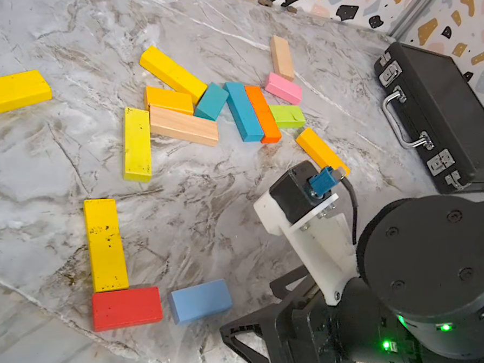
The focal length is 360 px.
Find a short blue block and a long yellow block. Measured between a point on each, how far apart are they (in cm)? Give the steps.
Short blue block: pixel (200, 301), depth ≈ 36.0 cm
Long yellow block: pixel (157, 61), depth ≈ 48.3 cm
Gap across the image ≈ 28.3 cm
Depth gap = 48.3 - 36.0 = 12.3 cm
Distance = sqrt(gap across the image^2 + depth gap^2) = sqrt(28.3^2 + 12.3^2) = 30.9 cm
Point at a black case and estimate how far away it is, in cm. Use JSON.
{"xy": [459, 143], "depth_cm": 62.4}
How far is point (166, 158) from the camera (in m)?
0.44
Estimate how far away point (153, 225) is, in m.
0.39
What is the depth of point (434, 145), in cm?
65.1
